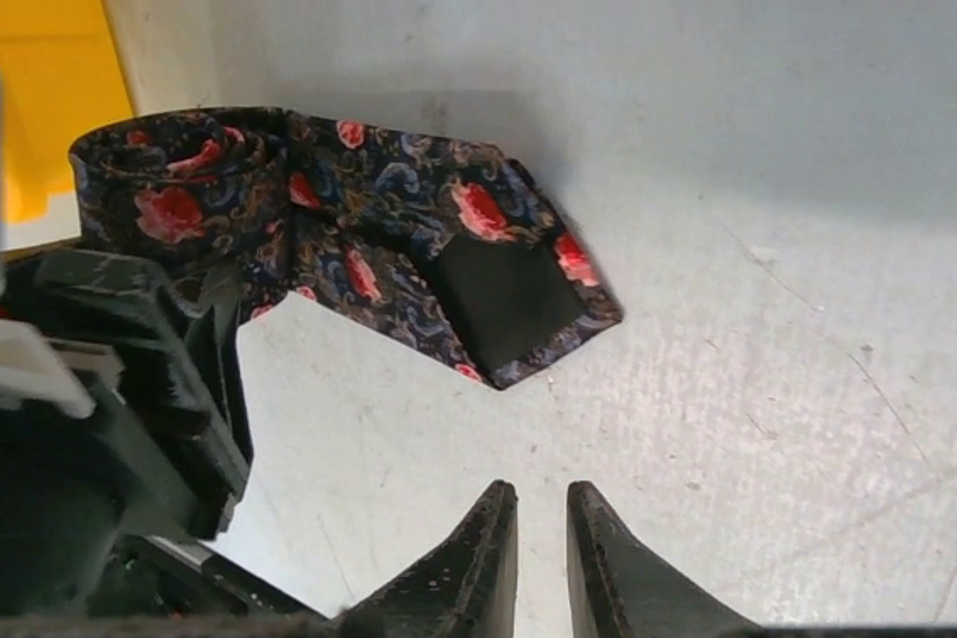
Am I, at my fingertips, closer than 14 centimetres to the smooth yellow plastic bin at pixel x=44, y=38? (Y/N) N
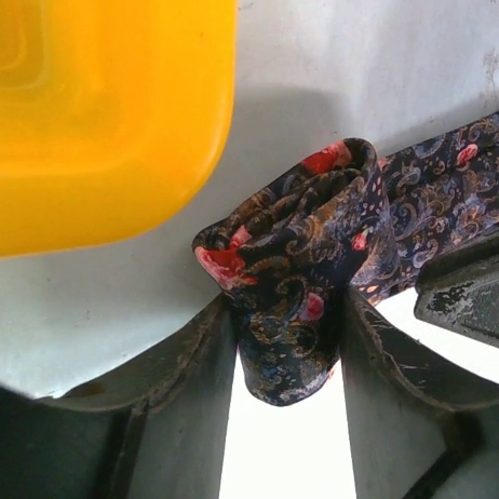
Am I, at my fingertips, closer than 5 centimetres to the yellow tray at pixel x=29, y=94? (Y/N) N
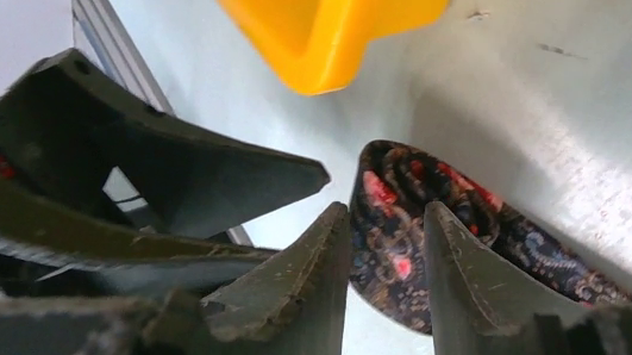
Am I, at my fingertips, closer than 2 centimetres to the fabric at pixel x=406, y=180? (Y/N) N
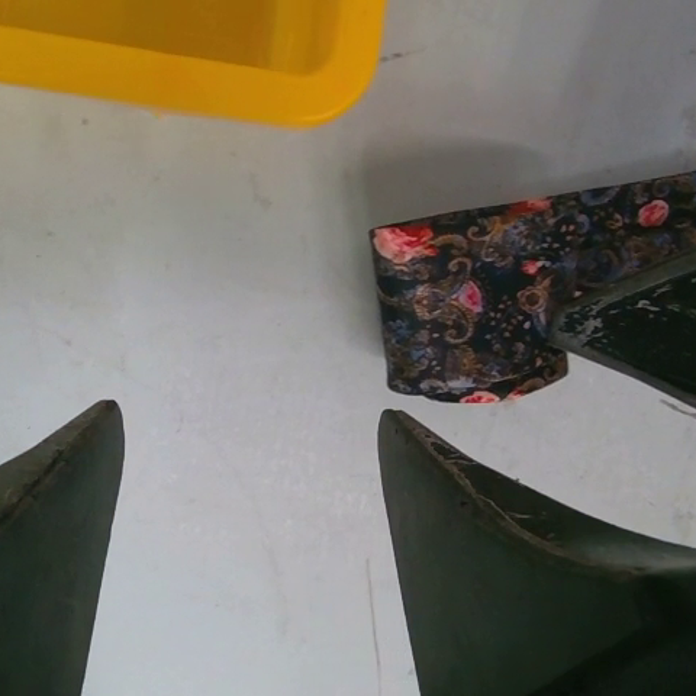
Am I, at my fingertips, closer than 14 centimetres to the yellow bin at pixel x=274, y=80? (Y/N) Y
